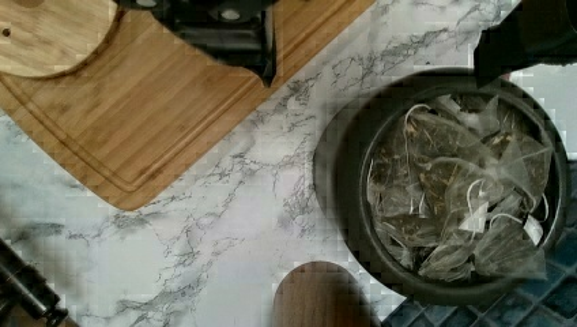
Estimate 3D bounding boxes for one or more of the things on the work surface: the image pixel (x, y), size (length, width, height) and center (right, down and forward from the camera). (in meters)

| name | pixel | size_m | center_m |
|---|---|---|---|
| black round bowl | [343, 156] | [0.150, 0.150, 0.146] | [0.100, 0.011, 0.335] |

